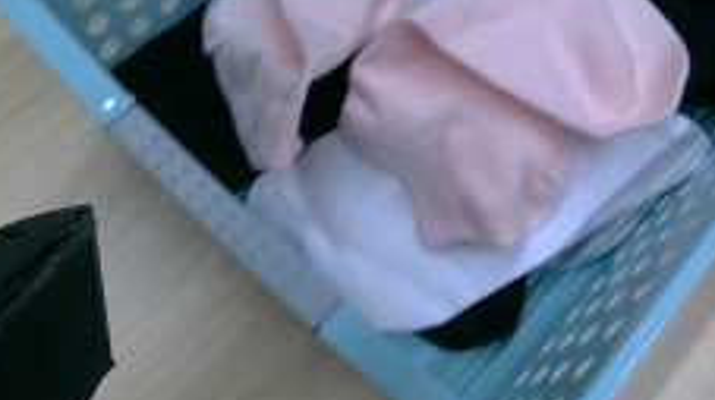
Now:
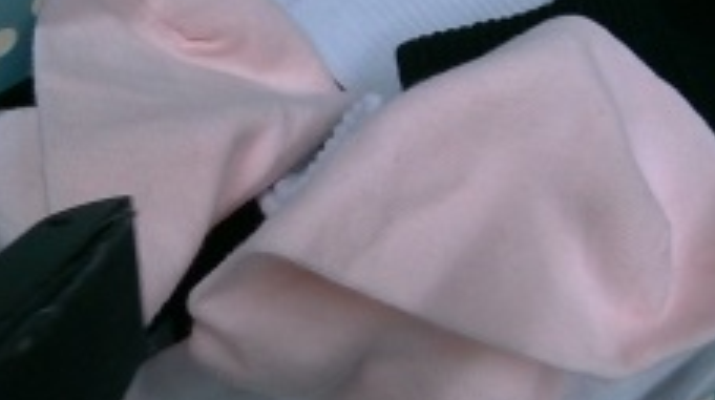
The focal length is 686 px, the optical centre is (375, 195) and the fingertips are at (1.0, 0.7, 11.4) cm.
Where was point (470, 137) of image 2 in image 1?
out of view
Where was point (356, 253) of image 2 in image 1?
[450, 34]
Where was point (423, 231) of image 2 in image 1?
[486, 33]
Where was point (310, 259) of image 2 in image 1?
[426, 27]
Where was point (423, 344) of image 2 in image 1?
[484, 113]
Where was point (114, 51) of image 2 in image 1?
out of view
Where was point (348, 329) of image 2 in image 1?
[440, 96]
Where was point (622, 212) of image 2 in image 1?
[602, 46]
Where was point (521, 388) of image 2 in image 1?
[543, 147]
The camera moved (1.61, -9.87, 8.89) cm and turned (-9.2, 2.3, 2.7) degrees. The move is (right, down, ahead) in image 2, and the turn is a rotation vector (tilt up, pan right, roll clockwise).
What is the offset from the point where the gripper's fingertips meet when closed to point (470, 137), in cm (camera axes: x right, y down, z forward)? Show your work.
Match in image 1: out of view, so can't triangulate
Depth by eye ≈ 13.6 cm
Right of the camera = (x − centre x) × depth / focal length = (470 − 375) × 13.6 / 686 = 1.9 cm
Down from the camera = (y − centre y) × depth / focal length = (137 − 195) × 13.6 / 686 = -1.1 cm
From the fingertips = (right, down, depth) − fingertips = (1.9, -1.1, 13.6) − (1.0, 0.7, 11.4) = (0.9, -1.8, 2.2) cm
Between the fingers? no
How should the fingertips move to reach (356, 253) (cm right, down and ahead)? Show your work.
Match in image 1: (450, 34)
Lens distortion: small
Without the rotation = (450, 34) rotated by (9.2, -2.3, -2.7) degrees = (415, -90)
Shift in y = -90 − 253 = -343 px
Pixels from centre = -90 − 195 = -285 px
Depth = (focal length × move down − pixels from centre × move ahead) / shift = (686 × (-9.87) − (-285) × 8.89) / (-343) = (-6770.82 − (-2533.65)) / (-343) = -4237.17 / (-343) = 12.4 cm
Right of the camera = (x − centre x) × depth / focal length = (356 − 375) × 12.4 / 686 = -0.3 cm
Down from the camera = (y − centre y) × depth / focal length = (253 − 195) × 12.4 / 686 = 1.0 cm
From the fingertips = (right, down, depth) − fingertips = (-0.3, 1.0, 12.4) − (1.0, 0.7, 11.4) = (-1.3, 0.3, 1.0) cm
Between the fingers? maybe
